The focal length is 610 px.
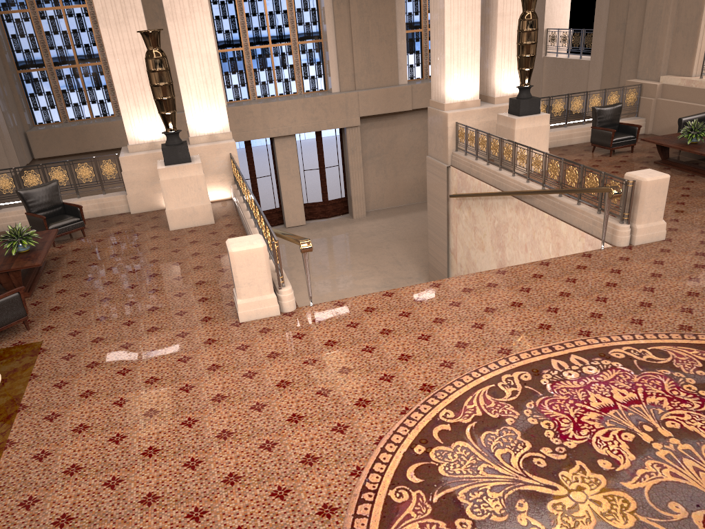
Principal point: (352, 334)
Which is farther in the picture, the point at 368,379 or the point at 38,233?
the point at 38,233

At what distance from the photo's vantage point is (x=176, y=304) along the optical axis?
7015 millimetres

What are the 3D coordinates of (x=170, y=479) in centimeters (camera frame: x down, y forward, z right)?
(104, 436, -131)

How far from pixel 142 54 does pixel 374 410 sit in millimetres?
7896

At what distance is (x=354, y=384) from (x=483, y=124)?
318 inches

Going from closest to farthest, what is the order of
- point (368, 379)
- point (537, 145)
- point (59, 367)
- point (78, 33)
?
point (368, 379), point (59, 367), point (537, 145), point (78, 33)

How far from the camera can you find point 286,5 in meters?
16.5

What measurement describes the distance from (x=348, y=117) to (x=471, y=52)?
667 cm

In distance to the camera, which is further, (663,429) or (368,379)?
(368,379)

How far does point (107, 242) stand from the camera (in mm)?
9247

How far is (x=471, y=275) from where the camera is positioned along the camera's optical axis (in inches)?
278

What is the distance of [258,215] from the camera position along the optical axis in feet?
25.1

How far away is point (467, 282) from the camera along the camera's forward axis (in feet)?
22.7

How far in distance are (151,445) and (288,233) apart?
3.61 m

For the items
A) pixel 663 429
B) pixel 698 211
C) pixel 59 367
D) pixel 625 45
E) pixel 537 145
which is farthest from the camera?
pixel 625 45

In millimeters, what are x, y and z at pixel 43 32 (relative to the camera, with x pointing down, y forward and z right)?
(-7623, 15312, -7795)

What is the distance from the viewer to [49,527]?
4.04m

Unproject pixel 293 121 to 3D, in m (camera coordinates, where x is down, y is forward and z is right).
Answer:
(-5.95, 16.99, -1.65)

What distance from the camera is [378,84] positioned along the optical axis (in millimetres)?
17499

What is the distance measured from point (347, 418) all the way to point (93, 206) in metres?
7.68

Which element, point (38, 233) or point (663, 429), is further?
point (38, 233)

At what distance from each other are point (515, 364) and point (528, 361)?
0.12 metres

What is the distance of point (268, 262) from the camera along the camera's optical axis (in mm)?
6314
